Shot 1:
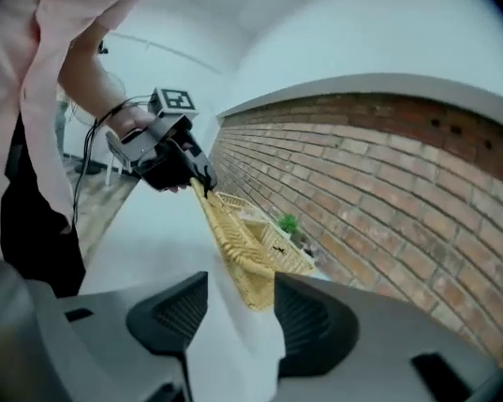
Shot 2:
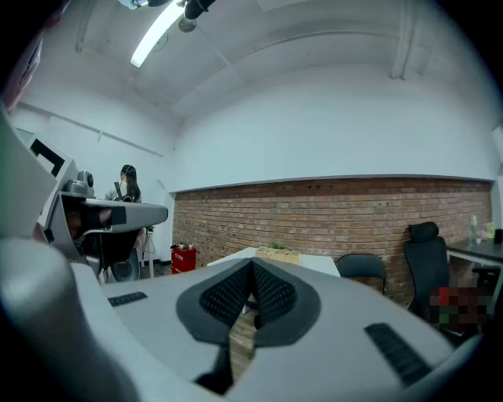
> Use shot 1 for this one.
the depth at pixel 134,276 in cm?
Measured from the camera, pixel 134,276 is 15.8cm away.
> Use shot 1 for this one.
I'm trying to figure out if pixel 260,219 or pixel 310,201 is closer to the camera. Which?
Comparing how far pixel 260,219 and pixel 310,201 are from the camera, the nearer is pixel 260,219.
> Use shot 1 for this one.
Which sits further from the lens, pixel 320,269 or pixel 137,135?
Depth comparison of pixel 137,135 and pixel 320,269: the farther is pixel 320,269.
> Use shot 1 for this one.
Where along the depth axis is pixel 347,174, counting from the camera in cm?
Seen from the camera, pixel 347,174 lies at a depth of 46.2cm.
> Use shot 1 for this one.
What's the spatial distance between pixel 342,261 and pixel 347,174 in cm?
distance from pixel 342,261 to pixel 347,174 is roughly 30.6cm
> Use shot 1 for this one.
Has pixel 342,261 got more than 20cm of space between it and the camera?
Yep
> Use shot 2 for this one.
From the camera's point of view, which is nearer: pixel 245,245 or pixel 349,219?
Looking at pixel 245,245 and pixel 349,219, what sits nearer the lens is pixel 349,219.
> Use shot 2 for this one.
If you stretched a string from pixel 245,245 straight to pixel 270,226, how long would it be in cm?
The estimated distance from pixel 270,226 to pixel 245,245 is 34.9cm.
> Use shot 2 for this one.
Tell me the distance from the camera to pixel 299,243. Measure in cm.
By my estimate, pixel 299,243 is 99.2cm from the camera.
